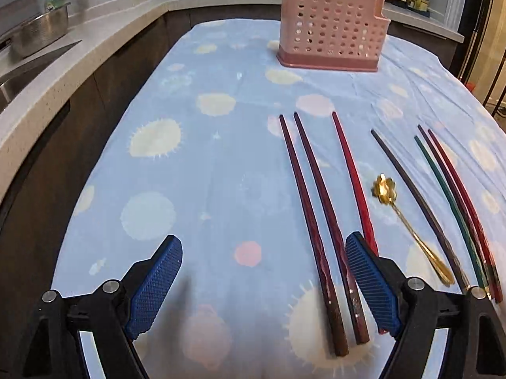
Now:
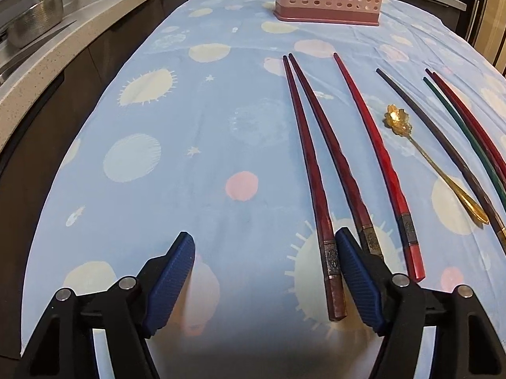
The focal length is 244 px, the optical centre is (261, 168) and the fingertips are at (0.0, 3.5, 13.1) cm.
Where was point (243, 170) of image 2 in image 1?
[249, 240]
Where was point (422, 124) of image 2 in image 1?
[407, 191]
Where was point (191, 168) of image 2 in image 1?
[204, 233]
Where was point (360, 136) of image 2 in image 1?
[350, 206]
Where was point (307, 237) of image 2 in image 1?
[300, 297]
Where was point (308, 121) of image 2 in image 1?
[308, 187]
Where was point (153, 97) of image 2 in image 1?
[163, 151]
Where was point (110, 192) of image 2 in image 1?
[131, 249]
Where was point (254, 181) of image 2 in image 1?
[259, 250]
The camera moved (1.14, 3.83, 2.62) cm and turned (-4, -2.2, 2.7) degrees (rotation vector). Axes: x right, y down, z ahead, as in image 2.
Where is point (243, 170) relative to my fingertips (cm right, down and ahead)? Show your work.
Same point in image 1: (249, 240)
Lens distortion: small
Without the rotation = (249, 240) rotated by (4, 2.2, -2.7) degrees = (261, 222)
Shift in y = 222 - 170 = 52 px
Pixels from centre = 222 - 168 = 54 px
Depth = (focal length * move down - pixels from centre * move ahead) / shift = (244 * 3.83 - 54 * 2.62) / 52 = (934.52 - 141.48) / 52 = 793.04 / 52 = 15.3 cm
Right of the camera = (x - centre x) * depth / focal length = (243 - 261) * 15.3 / 244 = -1.1 cm
Down from the camera = (y - centre y) * depth / focal length = (170 - 168) * 15.3 / 244 = 0.1 cm
From the fingertips = (right, down, depth) - fingertips = (-1.1, 0.1, 15.3) - (0.0, 3.5, 13.1) = (-1.1, -3.4, 2.2) cm
If I closed now, would that point be between the fingertips? no
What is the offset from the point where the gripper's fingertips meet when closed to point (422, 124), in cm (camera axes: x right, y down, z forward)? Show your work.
Same point in image 1: (407, 191)
Lens distortion: too large to triangulate
Depth by eye: about 17.4 cm
Right of the camera: about 13.8 cm
Down from the camera: about -3.8 cm
From the fingertips = (right, down, depth) - fingertips = (13.8, -3.8, 17.4) - (0.0, 3.5, 13.1) = (13.8, -7.3, 4.3) cm
If I closed now, would that point be between the fingertips? no
